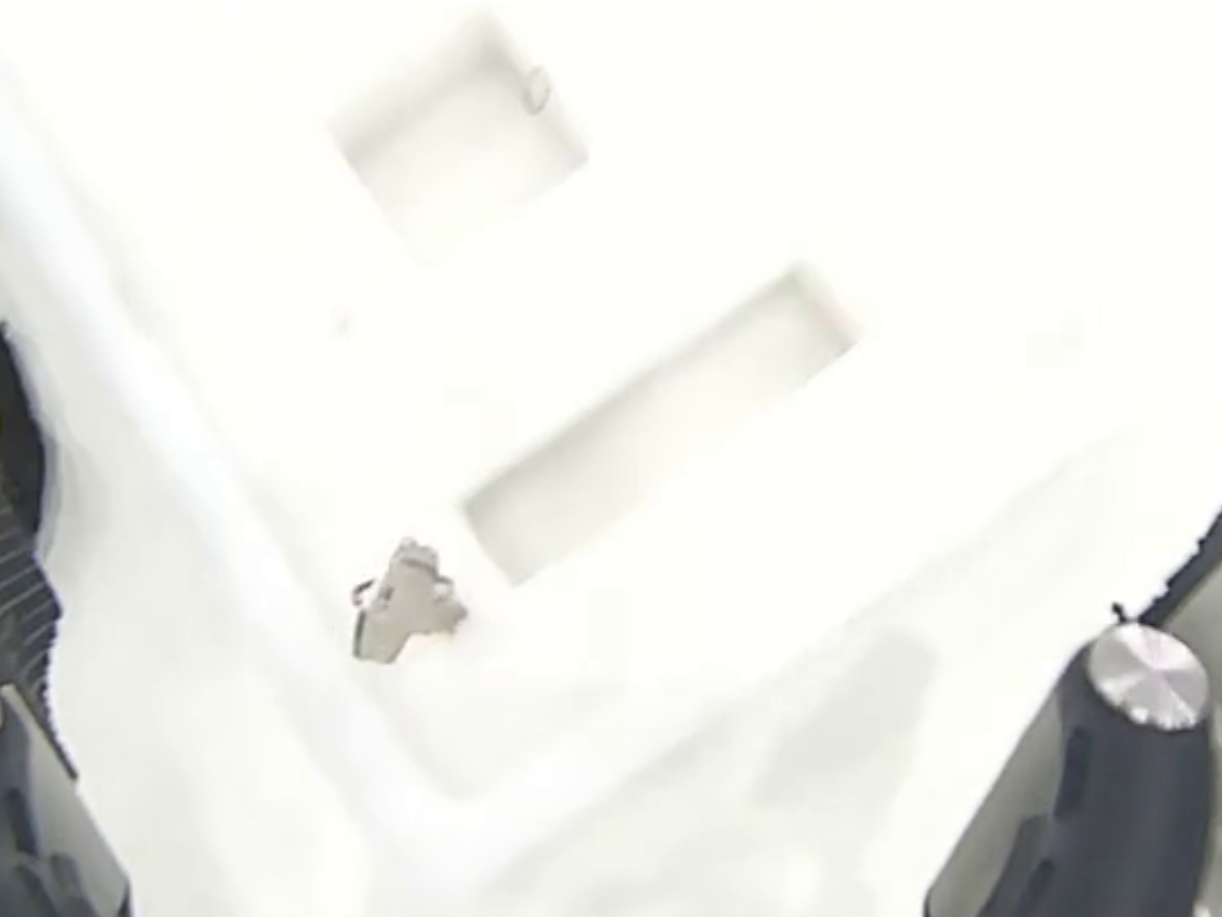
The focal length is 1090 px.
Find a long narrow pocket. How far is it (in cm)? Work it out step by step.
Pixel: (656, 431)
Opposite edges: (488, 548), (827, 307)
Span in the image = √((827 − 488)² + (548 − 307)²) = 416 px
Real span ≈ 9.5 cm
Distance = focal length × real span ÷ span in the image = 1090 × 9.5 ÷ 416 = 24.9 cm
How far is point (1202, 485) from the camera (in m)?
0.27
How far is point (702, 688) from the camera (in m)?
0.23
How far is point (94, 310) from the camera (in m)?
0.28
